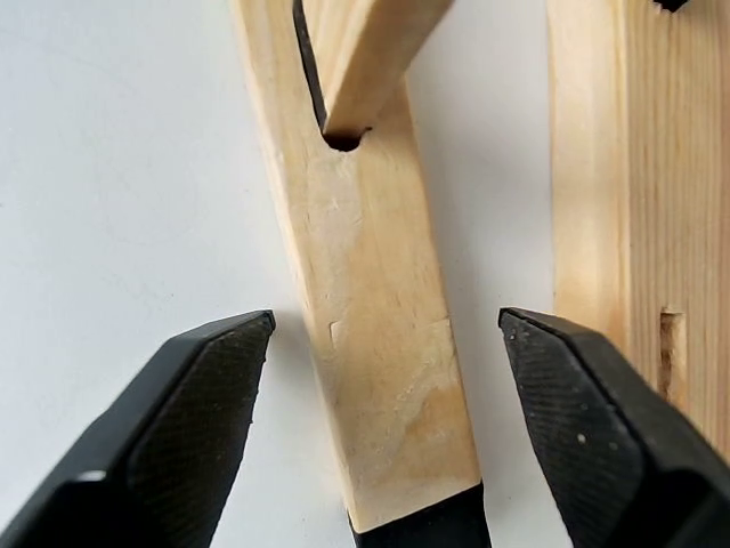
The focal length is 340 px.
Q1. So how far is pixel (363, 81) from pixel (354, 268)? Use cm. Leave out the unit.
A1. 3.9

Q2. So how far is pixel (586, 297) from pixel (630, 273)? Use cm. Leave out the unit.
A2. 1.6

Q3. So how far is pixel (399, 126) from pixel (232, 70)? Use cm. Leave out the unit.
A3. 5.1

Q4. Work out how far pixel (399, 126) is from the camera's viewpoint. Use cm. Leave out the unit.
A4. 8.4

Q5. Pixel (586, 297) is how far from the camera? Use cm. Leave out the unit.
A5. 13.1

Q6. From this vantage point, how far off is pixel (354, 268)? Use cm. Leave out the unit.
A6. 8.5

